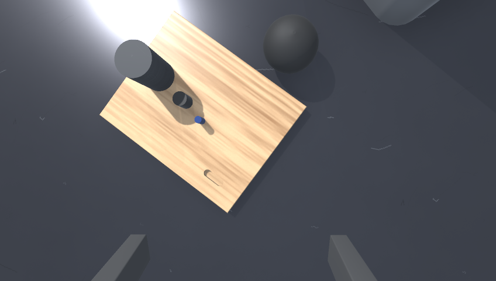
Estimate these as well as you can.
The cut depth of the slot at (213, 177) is 0.3 centimetres.
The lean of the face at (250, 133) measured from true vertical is 90°.
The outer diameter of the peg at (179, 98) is 1.2 centimetres.
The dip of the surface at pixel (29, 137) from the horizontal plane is 0°.
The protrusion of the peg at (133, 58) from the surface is 4.1 centimetres.
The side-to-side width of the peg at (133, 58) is 2.7 centimetres.
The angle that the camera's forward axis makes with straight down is 3°.
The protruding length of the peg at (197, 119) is 1.3 centimetres.
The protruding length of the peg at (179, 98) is 1.6 centimetres.
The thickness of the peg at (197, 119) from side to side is 0.6 centimetres.
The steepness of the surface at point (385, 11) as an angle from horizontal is 90°.
